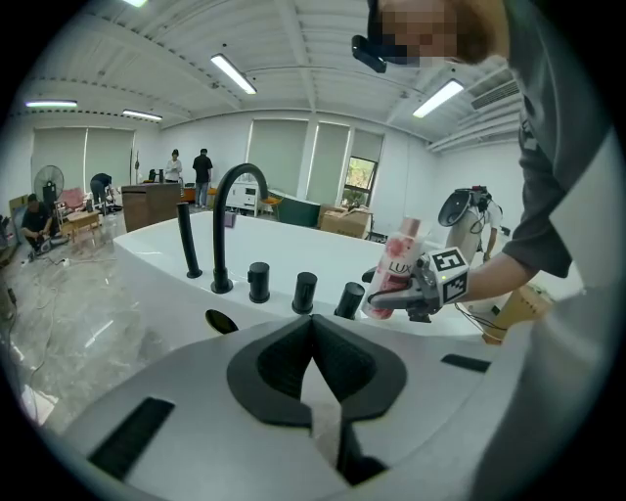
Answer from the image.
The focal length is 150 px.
the black curved faucet @ (219, 225) → the white bathtub @ (292, 253) length: 0.6 metres.
the black curved faucet @ (219, 225) z distance from camera: 0.3 metres.
the spot at pixel (214, 142) depth from viewpoint: 3.1 metres.
extra depth of the white bathtub @ (292, 253) over the black hand-shower stick @ (186, 241): 0.6 metres.
